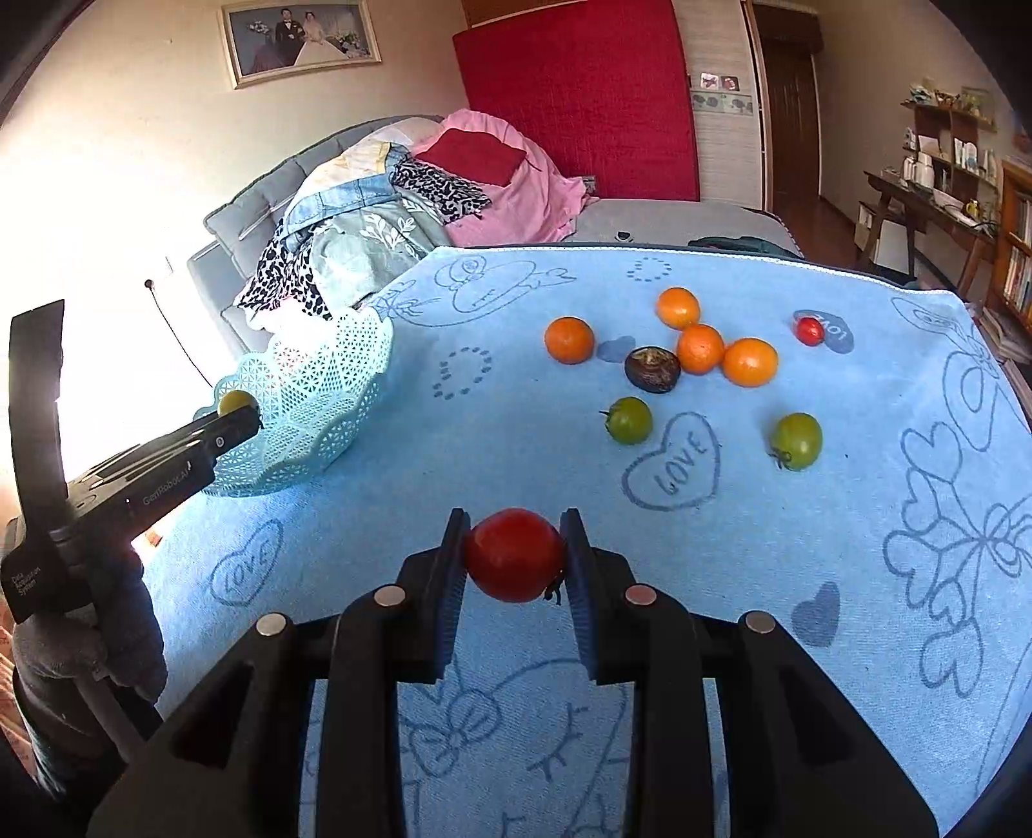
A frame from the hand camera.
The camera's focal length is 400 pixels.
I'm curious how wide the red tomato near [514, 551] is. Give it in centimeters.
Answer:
approximately 2.7 cm
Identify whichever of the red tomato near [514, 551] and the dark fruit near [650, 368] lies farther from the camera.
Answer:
the dark fruit
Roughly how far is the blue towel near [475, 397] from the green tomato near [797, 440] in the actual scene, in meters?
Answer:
approximately 0.227 m
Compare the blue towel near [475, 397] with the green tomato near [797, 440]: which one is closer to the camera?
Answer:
the green tomato
